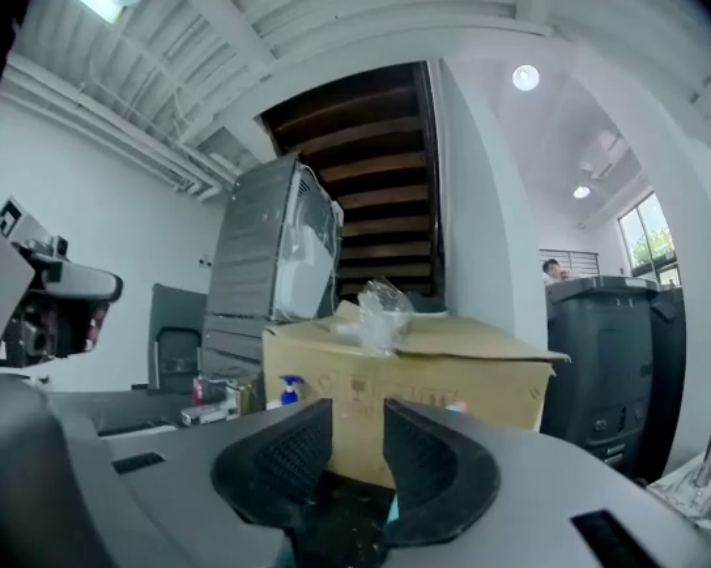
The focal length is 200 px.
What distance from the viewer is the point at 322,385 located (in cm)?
31.8

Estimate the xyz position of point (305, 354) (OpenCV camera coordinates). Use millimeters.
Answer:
(-92, 127, 339)

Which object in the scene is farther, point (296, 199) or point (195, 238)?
point (195, 238)

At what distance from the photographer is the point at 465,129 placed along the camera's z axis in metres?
0.72

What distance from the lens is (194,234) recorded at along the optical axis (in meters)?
2.03

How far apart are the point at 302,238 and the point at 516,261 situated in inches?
34.12

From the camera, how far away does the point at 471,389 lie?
0.22 meters

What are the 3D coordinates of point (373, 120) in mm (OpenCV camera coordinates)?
(126, -1315, 1346)

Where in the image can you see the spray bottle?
(396, 499)

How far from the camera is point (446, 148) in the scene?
1406 millimetres

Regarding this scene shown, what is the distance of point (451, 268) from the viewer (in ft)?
5.57

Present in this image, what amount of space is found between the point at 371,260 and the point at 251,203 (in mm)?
1554

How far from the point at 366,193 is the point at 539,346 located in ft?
5.78

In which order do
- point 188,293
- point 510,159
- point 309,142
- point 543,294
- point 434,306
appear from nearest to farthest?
point 543,294 → point 510,159 → point 434,306 → point 309,142 → point 188,293

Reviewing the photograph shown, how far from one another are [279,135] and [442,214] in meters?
1.76

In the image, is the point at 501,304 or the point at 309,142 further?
the point at 309,142

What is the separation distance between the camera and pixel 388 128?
4.281 ft

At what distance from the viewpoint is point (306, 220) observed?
3.211 ft
